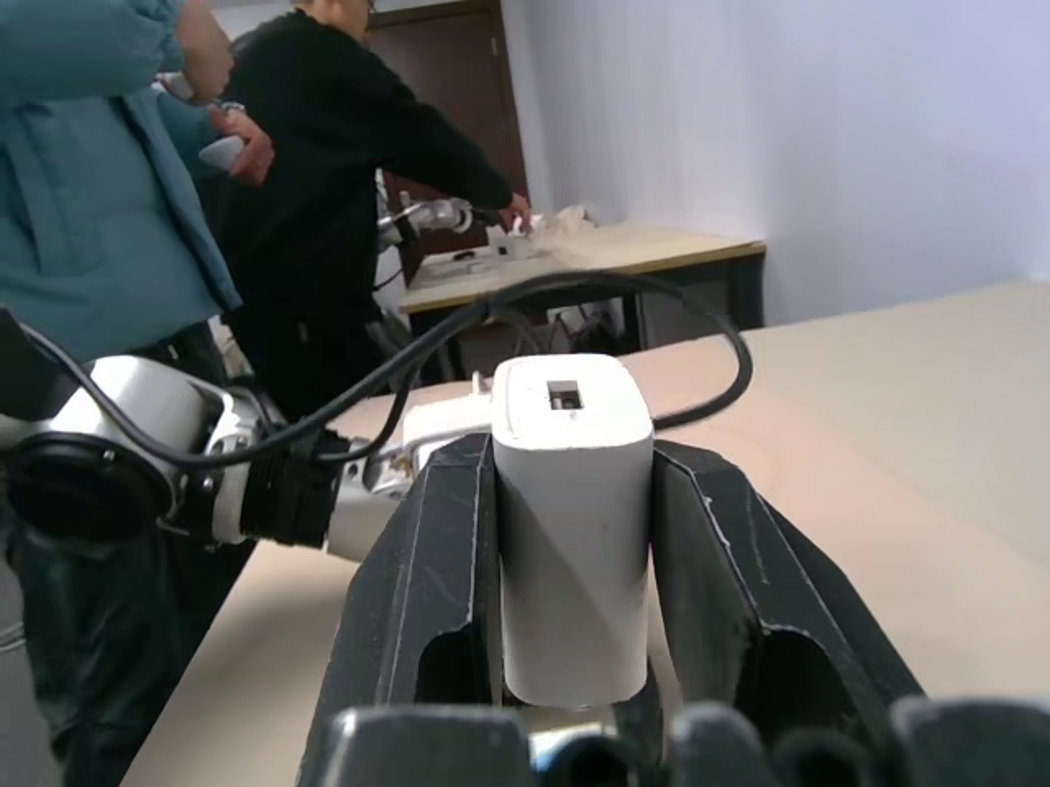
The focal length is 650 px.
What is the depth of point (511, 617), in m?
0.096
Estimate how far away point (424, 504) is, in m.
0.075
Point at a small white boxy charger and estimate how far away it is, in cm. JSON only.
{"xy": [570, 523], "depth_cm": 8.9}
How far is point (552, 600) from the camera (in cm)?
9.3
